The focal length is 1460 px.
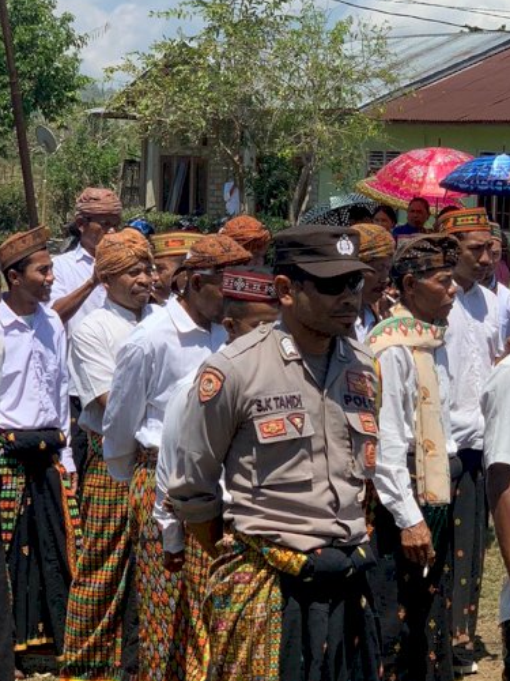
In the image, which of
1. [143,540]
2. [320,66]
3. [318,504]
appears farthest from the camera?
[320,66]

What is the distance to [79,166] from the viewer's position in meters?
43.9

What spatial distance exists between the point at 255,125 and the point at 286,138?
0.70 metres

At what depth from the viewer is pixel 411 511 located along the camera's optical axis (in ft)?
18.6

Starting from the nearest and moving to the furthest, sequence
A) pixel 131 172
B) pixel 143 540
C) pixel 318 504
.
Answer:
pixel 318 504
pixel 143 540
pixel 131 172

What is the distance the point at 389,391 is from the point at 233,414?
1.70 metres

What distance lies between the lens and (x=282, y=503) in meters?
4.19

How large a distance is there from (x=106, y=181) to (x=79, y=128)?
3262 millimetres

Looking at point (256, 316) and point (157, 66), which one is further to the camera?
point (157, 66)

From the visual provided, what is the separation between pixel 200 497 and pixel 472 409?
10.4 feet

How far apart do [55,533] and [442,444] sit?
7.13 feet

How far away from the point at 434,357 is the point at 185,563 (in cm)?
138

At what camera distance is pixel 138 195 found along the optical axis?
41.7 meters

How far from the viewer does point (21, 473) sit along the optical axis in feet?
23.3

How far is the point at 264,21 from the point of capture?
28.9 m

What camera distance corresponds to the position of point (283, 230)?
433 centimetres

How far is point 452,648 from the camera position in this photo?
6.52 meters

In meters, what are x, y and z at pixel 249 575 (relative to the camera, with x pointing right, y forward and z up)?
(-0.01, 4.20, -0.67)

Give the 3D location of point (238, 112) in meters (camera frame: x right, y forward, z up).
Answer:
(-0.33, 29.72, 4.62)

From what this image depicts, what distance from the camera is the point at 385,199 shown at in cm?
1336

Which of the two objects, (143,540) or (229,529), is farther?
(143,540)

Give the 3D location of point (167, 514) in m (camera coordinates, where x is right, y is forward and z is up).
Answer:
(-0.31, 5.19, -0.61)

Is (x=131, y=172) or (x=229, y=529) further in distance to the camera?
(x=131, y=172)
